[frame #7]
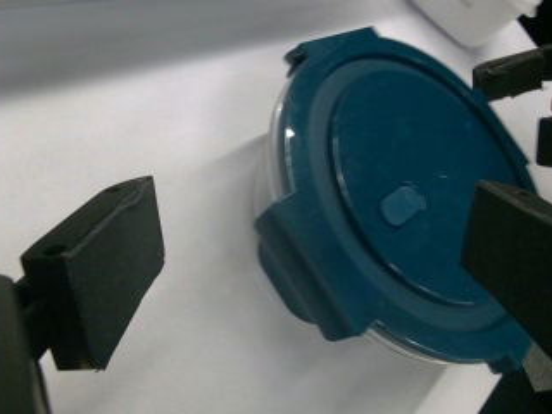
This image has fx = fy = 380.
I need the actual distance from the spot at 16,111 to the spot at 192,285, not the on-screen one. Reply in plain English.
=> It comes to 10.5 centimetres.
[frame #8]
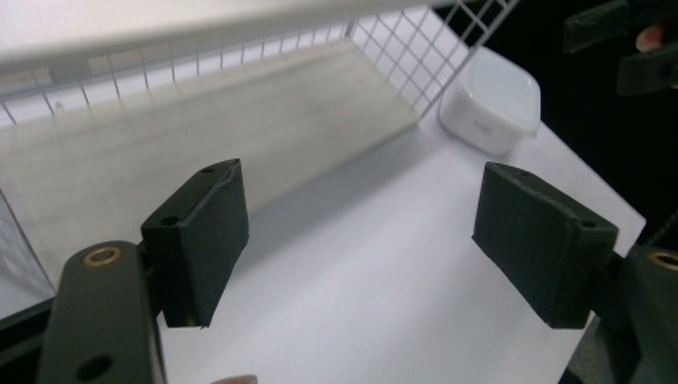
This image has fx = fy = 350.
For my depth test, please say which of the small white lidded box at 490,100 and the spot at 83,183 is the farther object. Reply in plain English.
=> I'd go with the small white lidded box at 490,100.
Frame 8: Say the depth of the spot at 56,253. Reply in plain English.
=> 23.5 centimetres from the camera.
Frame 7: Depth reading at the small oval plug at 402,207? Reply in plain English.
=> That's 13.8 centimetres.
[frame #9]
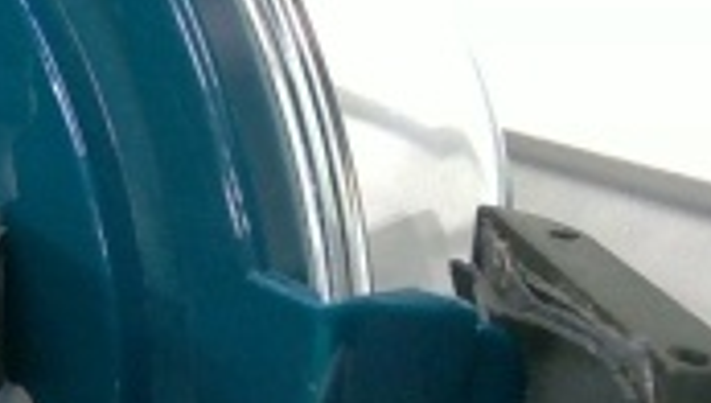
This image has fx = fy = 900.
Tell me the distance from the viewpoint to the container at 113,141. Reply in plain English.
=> Close to 7.9 centimetres.
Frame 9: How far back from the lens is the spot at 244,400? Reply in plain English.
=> Approximately 7.2 centimetres.
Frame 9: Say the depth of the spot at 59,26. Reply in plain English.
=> Estimated at 8.1 centimetres.
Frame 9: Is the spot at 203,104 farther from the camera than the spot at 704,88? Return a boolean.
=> False
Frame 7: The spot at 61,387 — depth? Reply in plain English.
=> 13.4 centimetres.
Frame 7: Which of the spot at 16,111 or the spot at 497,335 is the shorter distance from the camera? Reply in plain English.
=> The closer one is the spot at 497,335.
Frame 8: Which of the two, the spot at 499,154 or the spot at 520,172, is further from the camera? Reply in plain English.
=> The spot at 499,154 is farther.
